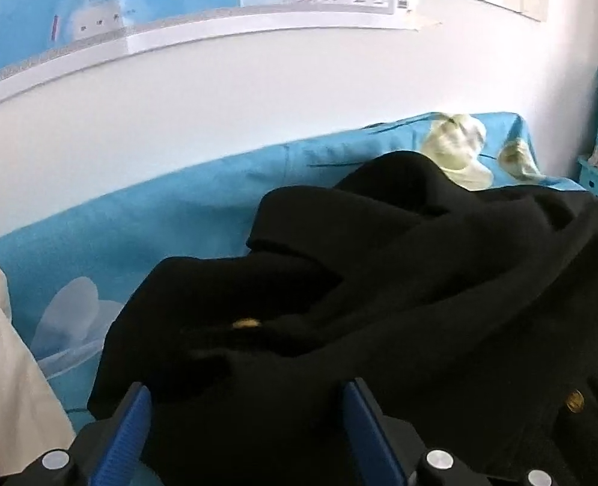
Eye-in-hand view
Q: What's the z-distance of the spot at <392, 258> from the camera in inches? Roughly is fine. Digits only.
A: 7
Q: What's the camera's distance to the spot at <152, 54> in inches? Roughly is fine. Digits only.
A: 8
Q: Of the spot at <268, 417> and the spot at <388, 32>, is the latter farther from the camera? Yes or no?
A: yes
Q: depth of the spot at <222, 132>
I need it in inches. Roughly is fine. Digits only.
A: 10
Q: how far away is the spot at <476, 147> from the camera in this shot
I need it in inches. Roughly is fine. Digits only.
A: 15
